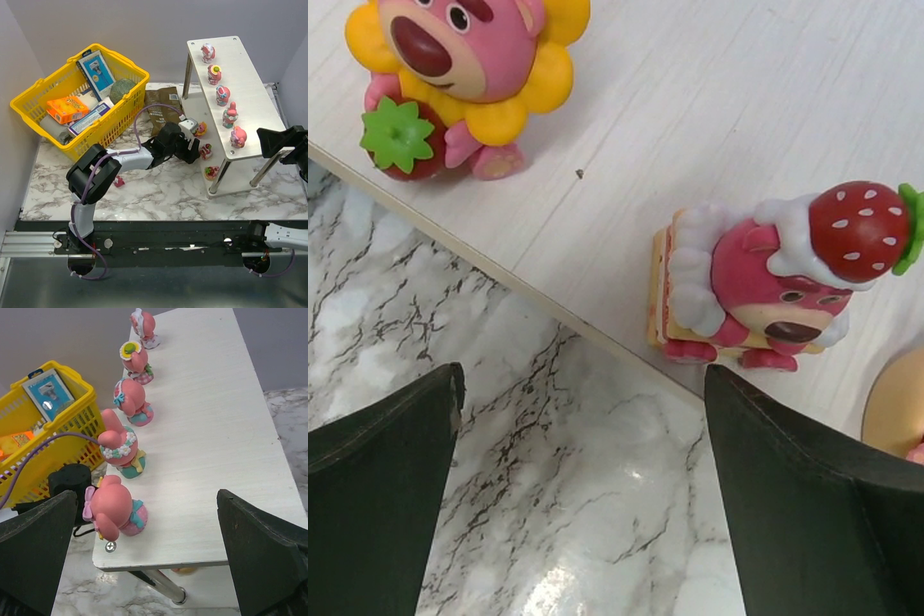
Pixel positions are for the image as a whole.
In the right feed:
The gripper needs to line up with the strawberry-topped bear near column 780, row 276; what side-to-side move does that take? It comes to 1.8 inches right.
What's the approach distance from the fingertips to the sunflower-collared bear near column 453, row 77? Still 1.2 inches.
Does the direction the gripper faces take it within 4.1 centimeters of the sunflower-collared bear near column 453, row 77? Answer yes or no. no
